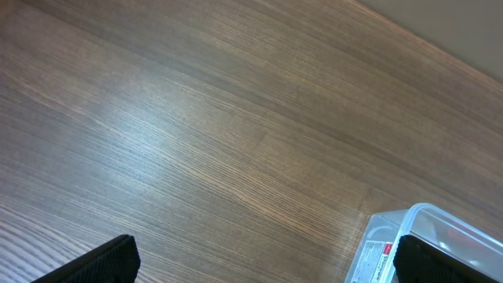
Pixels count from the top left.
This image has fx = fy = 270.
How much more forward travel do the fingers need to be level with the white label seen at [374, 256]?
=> About 0.153 m along the axis.
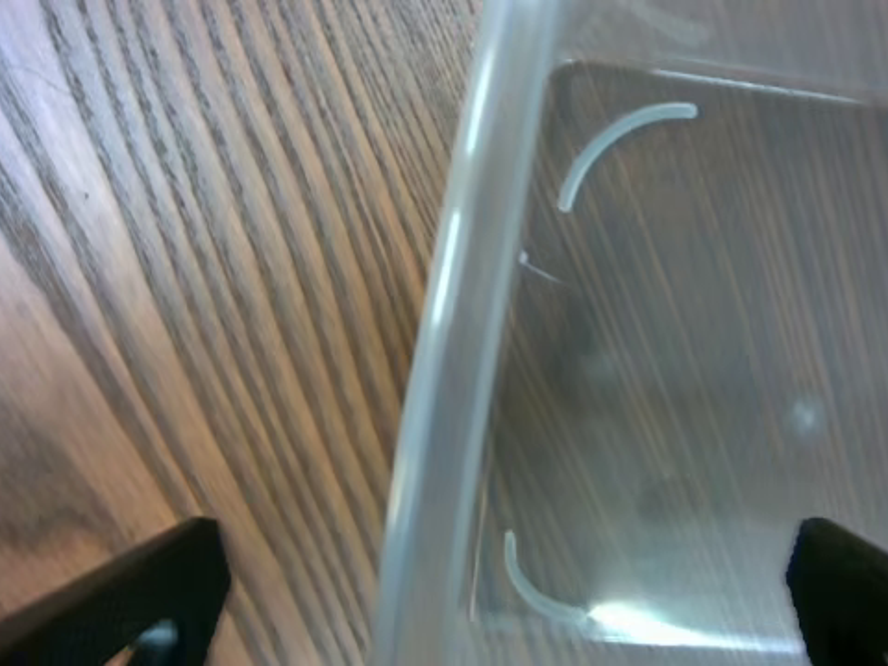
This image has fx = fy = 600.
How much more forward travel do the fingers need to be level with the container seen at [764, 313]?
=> About 0.073 m along the axis.
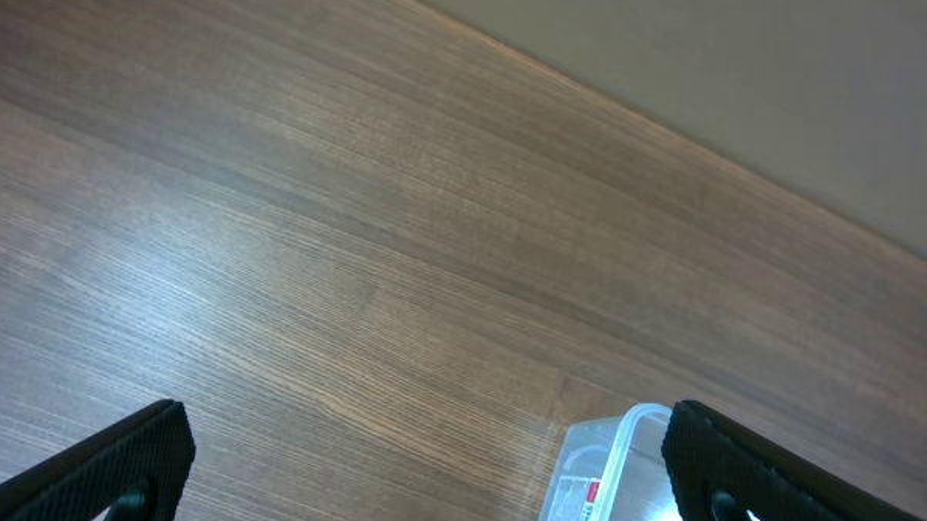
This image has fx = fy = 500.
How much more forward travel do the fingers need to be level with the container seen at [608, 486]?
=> About 0.120 m along the axis.
